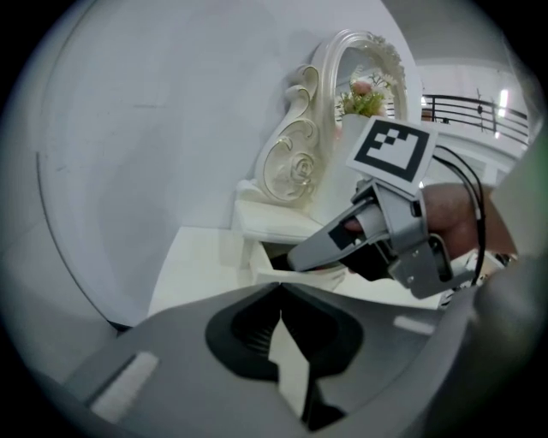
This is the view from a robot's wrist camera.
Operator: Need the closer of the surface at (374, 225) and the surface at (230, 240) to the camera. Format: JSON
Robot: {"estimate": "surface at (374, 225)"}
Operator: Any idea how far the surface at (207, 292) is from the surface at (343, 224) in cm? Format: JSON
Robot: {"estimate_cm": 19.1}
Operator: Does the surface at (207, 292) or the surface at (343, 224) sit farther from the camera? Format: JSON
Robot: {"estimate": "surface at (207, 292)"}
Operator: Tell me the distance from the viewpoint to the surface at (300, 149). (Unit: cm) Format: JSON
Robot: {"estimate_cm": 25.8}
